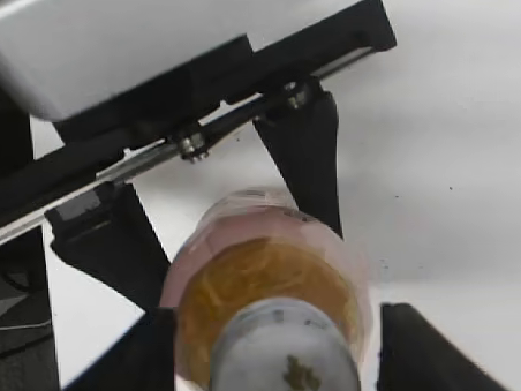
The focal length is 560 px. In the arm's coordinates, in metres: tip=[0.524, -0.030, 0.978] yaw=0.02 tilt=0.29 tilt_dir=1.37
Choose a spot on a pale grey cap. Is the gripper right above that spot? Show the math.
Pale grey cap: pixel (284, 384)
Going straight down, the gripper lands at: (281, 348)
Gap right in the picture ≈ -0.001 m
Gap up in the picture ≈ -0.002 m
Picture right, in the arm's axes = (cos(yaw), sin(yaw)) = (cos(0.02), sin(0.02)) = (1.000, 0.020)
Picture up, in the arm's axes = (-sin(yaw), cos(yaw)) = (-0.020, 1.000)
Move = gap right × picture right + gap up × picture up = -0.001 × (1.000, 0.020) + (-0.002) × (-0.020, 1.000) = (-0.001, -0.002) m
New position = tip + move = (0.524, -0.030) + (-0.001, -0.002) = (0.523, -0.032) m
Distance to move = √((-0.001)² + (-0.002)²) = 0.002 m
Lined up (within 0.02 m)? 0.002 < 0.02, so yes
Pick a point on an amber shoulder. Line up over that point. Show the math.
Amber shoulder: pixel (249, 280)
Going straight down, the gripper lands at: (281, 348)
Gap right in the picture ≈ -0.006 m
Gap up in the picture ≈ 0.009 m
Picture right, in the arm's axes = (cos(yaw), sin(yaw)) = (cos(0.02), sin(0.02)) = (1.000, 0.020)
Picture up, in the arm's axes = (-sin(yaw), cos(yaw)) = (-0.020, 1.000)
Move = gap right × picture right + gap up × picture up = -0.006 × (1.000, 0.020) + 0.009 × (-0.020, 1.000) = (-0.006, 0.009) m
New position = tip + move = (0.524, -0.030) + (-0.006, 0.009) = (0.518, -0.021) m
Distance to move = √((-0.006)² + 0.009²) = 0.011 m
Lined up to begin with (within 0.02 m)? 0.011 < 0.02, so yes
